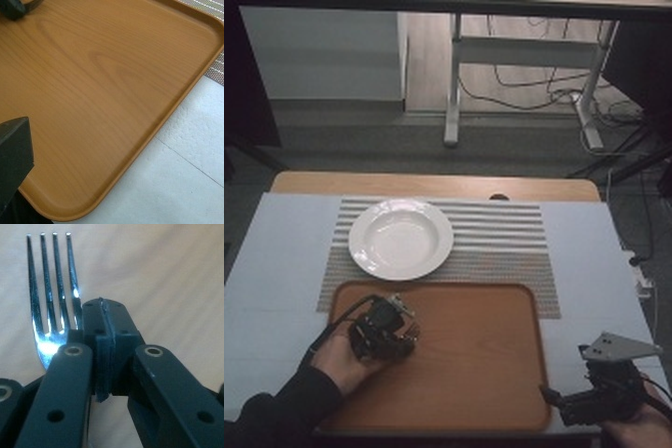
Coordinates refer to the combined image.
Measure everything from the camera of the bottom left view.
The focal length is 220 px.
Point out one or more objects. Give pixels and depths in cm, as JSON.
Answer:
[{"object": "fork", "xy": [49, 294], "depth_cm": 10.3}]

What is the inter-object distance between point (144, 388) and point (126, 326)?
25 mm

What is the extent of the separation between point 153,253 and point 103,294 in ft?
0.12

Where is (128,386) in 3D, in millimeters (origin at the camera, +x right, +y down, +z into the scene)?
(6, 20, 89)

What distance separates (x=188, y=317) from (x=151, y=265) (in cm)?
3.4

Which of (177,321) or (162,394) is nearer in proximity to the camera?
(162,394)

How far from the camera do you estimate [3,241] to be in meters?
0.10

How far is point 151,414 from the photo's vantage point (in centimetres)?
7.7

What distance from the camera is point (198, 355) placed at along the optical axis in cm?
12.5

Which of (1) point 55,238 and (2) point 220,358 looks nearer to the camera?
(1) point 55,238

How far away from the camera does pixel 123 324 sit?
0.09 meters

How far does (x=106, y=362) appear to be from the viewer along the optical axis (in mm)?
84

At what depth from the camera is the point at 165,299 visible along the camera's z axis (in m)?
0.12

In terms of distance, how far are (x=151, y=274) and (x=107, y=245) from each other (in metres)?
0.03

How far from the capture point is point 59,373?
0.07 metres

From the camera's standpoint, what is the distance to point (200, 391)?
0.212 ft

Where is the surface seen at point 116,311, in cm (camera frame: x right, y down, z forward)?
(0.2, -1.0, 9.6)
